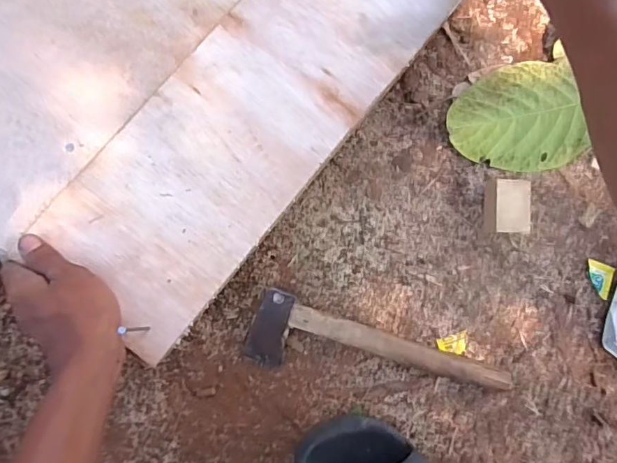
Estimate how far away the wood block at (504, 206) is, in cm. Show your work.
Edge pixels: (508, 178), (508, 234)
Physical size parallel to the image plane: about 5.9 cm
Size in pixels = 234 - 178 = 56 px
Focal length: about 490 px
Distance = focal length * physical size / size in pixels = 490 * 5.9 / 56 = 51.6 cm
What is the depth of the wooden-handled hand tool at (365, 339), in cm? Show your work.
Edge pixels: (262, 297), (512, 388)
Physical size parallel to the image plane: about 26.5 cm
Size in pixels = sqrt((512 - 262)^2 + (388 - 297)^2) = 266 px
Distance = focal length * physical size / size in pixels = 490 * 26.5 / 266 = 48.8 cm
